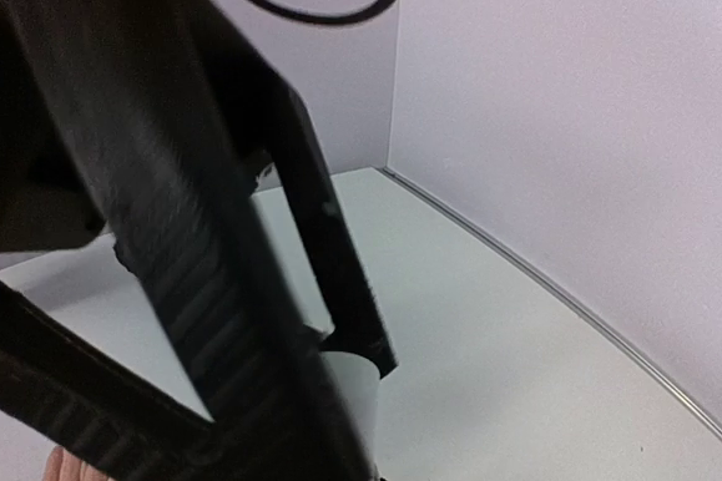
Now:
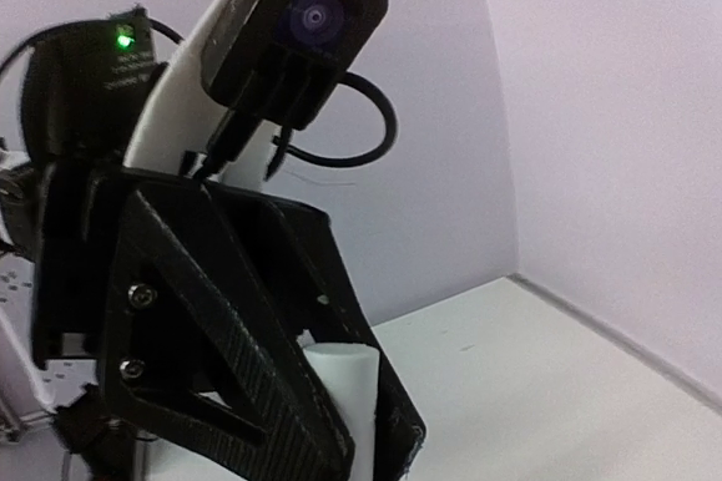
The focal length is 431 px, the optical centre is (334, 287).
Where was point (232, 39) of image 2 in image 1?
moved
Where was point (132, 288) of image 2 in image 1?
moved
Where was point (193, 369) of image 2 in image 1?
moved
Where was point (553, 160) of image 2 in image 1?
[445, 51]
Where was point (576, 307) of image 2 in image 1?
[448, 206]
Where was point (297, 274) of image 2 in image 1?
moved
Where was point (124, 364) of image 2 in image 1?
moved
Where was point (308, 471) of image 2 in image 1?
on the gripper
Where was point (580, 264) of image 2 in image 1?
[457, 162]
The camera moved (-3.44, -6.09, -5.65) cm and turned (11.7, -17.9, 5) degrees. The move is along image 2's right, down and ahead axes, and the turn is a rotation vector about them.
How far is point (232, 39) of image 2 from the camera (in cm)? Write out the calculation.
Match in image 1: it moved, so can't triangulate
Depth by eye ≈ 9.6 cm
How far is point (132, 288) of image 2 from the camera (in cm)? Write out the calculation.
Match in image 1: it moved, so can't triangulate
Depth by eye ≈ 10.0 cm
